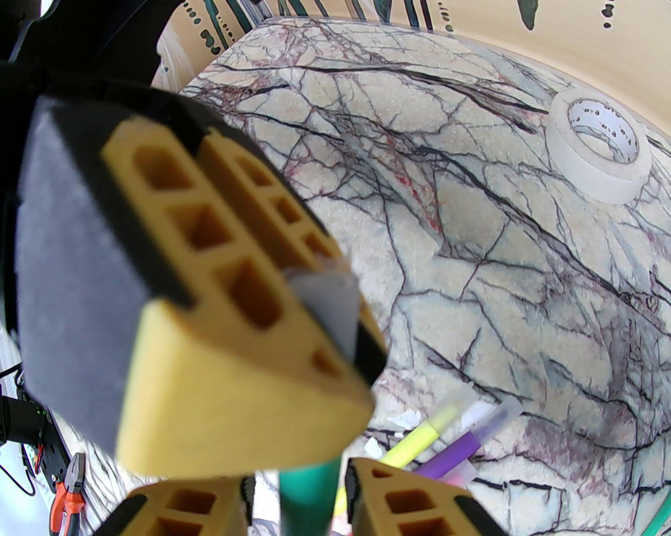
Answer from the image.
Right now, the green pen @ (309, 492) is 1.6 cm from the gripper tips.
